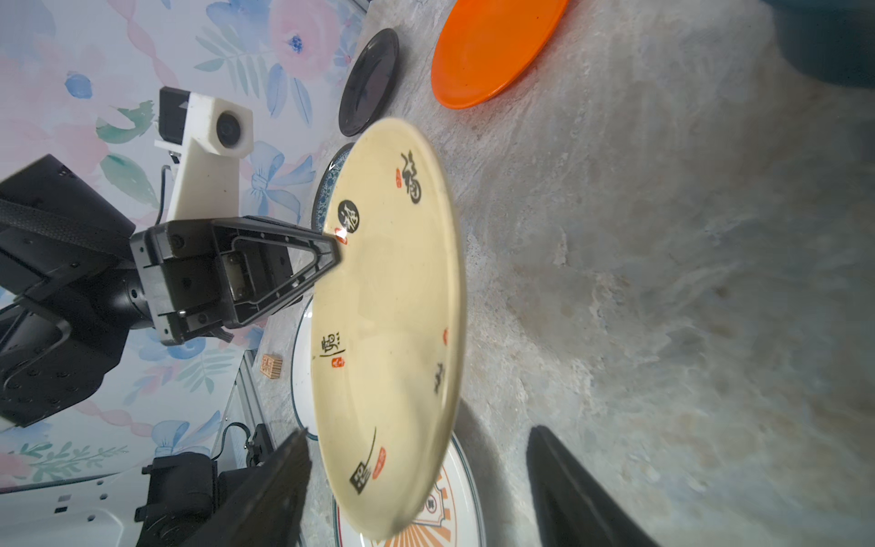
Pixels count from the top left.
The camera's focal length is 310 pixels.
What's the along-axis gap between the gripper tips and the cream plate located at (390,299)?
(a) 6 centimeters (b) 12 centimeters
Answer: (a)
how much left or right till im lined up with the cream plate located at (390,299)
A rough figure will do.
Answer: 1 centimeter to the left
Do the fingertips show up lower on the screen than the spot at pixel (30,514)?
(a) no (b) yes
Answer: (a)
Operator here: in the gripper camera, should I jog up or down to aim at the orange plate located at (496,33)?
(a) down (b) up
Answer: (b)
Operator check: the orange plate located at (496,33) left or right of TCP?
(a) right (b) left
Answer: (a)
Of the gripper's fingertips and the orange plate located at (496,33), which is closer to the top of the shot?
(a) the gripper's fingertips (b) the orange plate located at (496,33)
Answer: (b)
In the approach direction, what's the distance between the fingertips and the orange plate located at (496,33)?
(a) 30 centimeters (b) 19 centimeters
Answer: (a)
